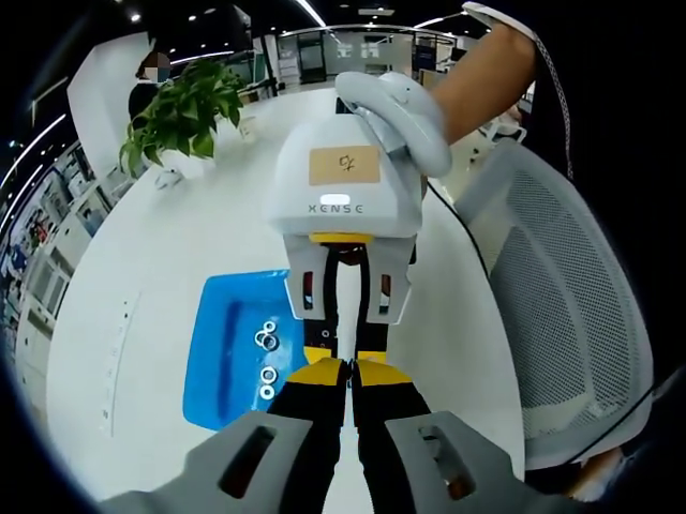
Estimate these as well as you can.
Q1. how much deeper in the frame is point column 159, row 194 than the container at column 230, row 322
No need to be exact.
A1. 26 centimetres.

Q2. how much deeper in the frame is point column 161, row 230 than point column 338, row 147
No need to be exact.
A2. 31 centimetres.

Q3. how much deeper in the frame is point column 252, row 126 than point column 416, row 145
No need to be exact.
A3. 53 centimetres.

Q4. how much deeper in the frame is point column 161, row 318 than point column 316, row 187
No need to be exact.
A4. 17 centimetres.

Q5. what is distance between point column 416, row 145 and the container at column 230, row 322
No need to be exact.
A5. 27 centimetres.

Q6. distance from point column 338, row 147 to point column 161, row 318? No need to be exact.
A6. 36 centimetres.

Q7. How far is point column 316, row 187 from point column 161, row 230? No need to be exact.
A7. 52 centimetres.

